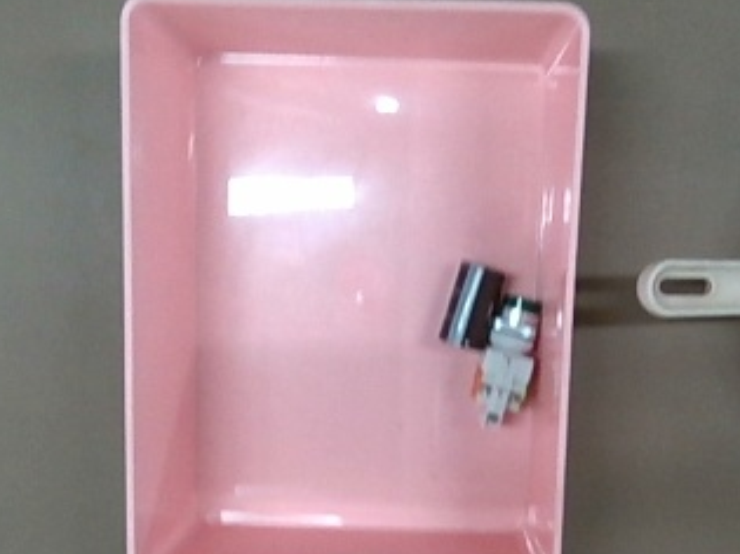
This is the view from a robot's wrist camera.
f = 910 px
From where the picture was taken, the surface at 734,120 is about 57 centimeters away.
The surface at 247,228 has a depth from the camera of 59 centimeters.
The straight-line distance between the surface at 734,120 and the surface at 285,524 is 39 centimeters.
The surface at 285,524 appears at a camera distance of 59 centimeters.
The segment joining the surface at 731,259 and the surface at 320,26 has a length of 29 centimeters.
